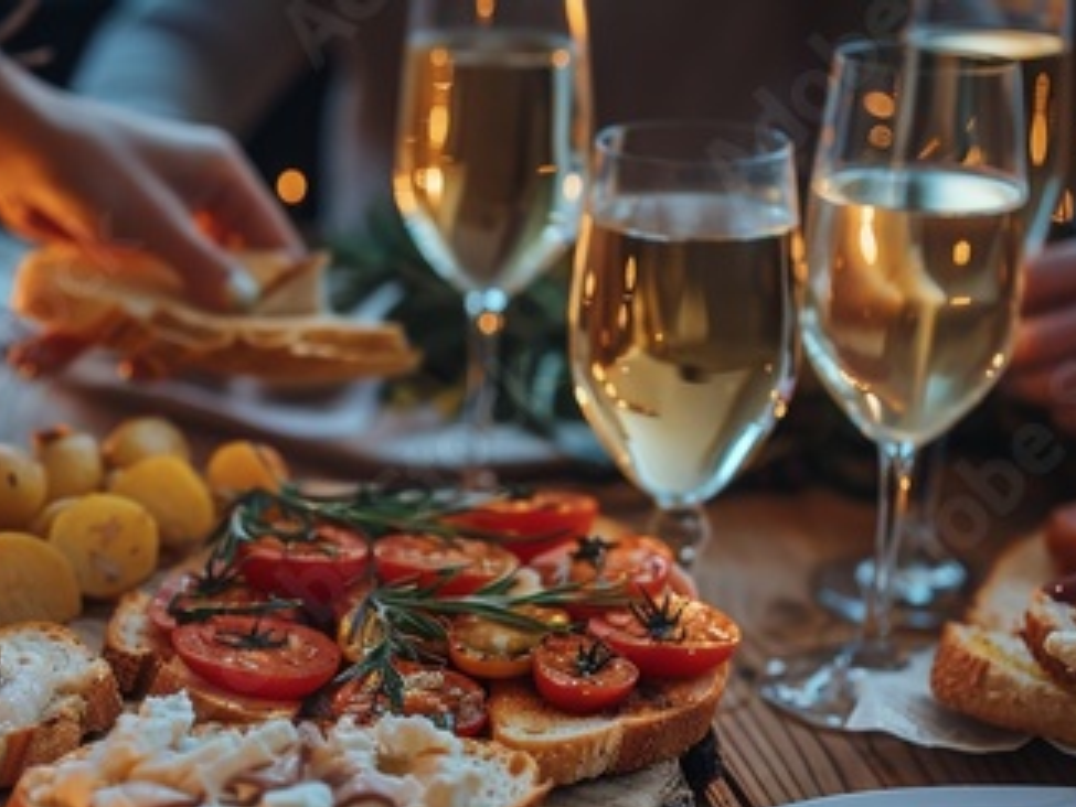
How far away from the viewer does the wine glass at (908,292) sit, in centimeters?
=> 92.7
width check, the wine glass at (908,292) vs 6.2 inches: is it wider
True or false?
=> False
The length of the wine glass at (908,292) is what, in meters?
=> 0.210
